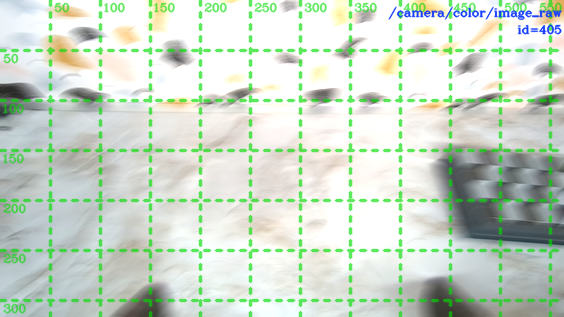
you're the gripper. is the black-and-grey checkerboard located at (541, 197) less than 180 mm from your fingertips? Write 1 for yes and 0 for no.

0

